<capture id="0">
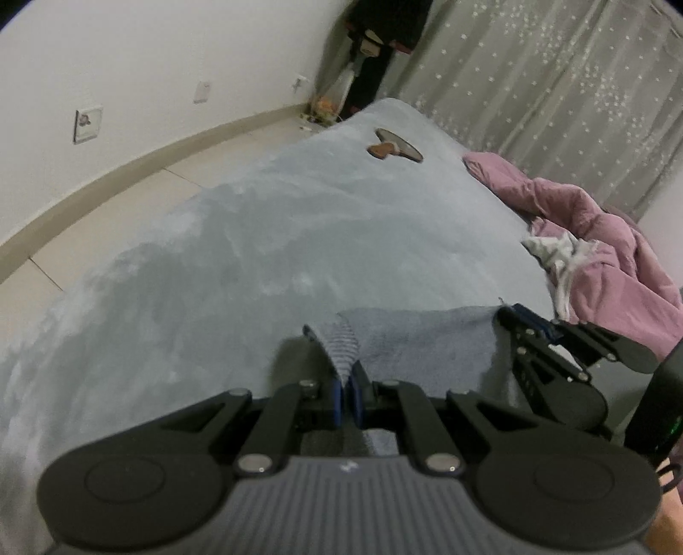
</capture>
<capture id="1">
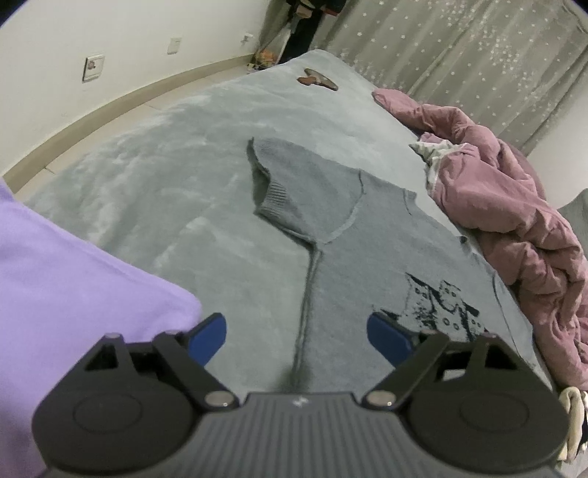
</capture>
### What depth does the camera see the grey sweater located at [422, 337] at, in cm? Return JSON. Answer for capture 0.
{"value_cm": 20.2}

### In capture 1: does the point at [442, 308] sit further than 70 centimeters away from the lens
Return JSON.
{"value": false}

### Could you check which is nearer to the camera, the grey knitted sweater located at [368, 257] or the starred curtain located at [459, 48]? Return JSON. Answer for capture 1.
{"value": "grey knitted sweater"}

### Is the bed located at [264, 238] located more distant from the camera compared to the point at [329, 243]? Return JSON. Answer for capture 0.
{"value": false}

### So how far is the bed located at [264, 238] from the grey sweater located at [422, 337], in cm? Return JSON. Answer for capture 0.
{"value_cm": 13.7}

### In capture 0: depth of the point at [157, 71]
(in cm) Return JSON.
{"value_cm": 65.5}

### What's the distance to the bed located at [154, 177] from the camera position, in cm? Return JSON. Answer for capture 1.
{"value_cm": 21.6}

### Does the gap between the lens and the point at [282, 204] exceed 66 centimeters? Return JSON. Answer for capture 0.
{"value": false}

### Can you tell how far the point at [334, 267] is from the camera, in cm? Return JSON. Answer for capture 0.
{"value_cm": 25.8}

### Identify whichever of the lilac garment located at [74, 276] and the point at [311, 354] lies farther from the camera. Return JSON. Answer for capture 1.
{"value": "point at [311, 354]"}

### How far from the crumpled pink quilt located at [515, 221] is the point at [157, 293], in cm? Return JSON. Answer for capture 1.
{"value_cm": 66.1}

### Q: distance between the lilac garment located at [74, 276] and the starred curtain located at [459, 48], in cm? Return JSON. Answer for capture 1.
{"value_cm": 270.4}

